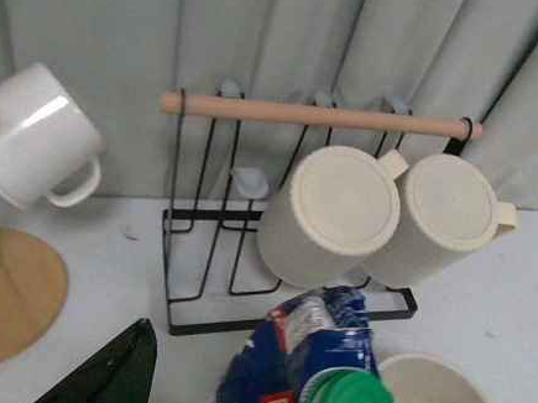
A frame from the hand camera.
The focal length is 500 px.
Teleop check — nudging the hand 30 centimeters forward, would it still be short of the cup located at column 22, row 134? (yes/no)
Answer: no
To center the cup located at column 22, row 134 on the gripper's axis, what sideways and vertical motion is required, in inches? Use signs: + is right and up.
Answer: (-7, -1)
